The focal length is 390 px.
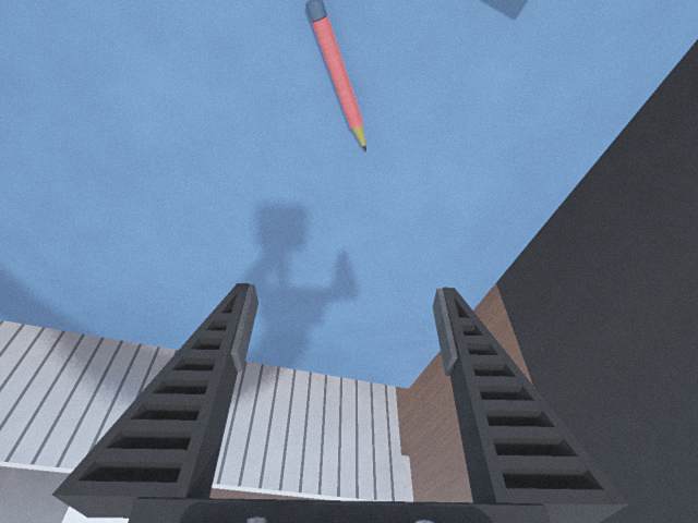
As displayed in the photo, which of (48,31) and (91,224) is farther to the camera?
(91,224)

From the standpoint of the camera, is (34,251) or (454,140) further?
(34,251)

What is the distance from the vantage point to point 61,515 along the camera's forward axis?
186.5 cm

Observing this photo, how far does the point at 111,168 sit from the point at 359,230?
0.245 meters

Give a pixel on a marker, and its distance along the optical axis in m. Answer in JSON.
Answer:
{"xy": [336, 67], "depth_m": 0.293}

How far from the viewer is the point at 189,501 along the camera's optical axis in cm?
8.4

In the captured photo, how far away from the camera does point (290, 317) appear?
0.519 metres

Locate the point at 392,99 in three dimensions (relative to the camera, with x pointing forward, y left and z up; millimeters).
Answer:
(322, -35, 133)

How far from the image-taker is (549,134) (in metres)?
0.341

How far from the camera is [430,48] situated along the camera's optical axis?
0.969 ft

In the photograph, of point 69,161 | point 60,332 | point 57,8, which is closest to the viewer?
point 57,8

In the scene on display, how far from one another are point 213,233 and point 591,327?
1.998 ft

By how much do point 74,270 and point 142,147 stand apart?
209 mm

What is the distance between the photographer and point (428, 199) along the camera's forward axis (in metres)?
0.389

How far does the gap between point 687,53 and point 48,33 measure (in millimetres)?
805

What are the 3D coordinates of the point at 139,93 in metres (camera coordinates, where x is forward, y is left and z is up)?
(0.320, 0.171, 0.137)

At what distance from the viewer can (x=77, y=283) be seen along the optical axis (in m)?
0.478

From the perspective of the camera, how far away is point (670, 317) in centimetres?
53.0
